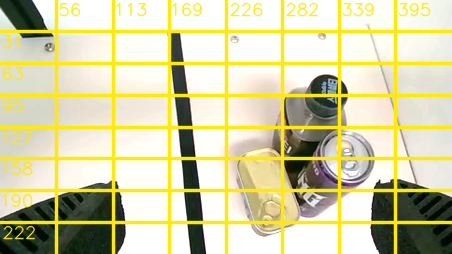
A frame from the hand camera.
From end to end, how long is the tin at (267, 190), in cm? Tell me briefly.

close to 10.2 cm

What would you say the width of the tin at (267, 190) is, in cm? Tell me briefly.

Probably around 5.8 cm.

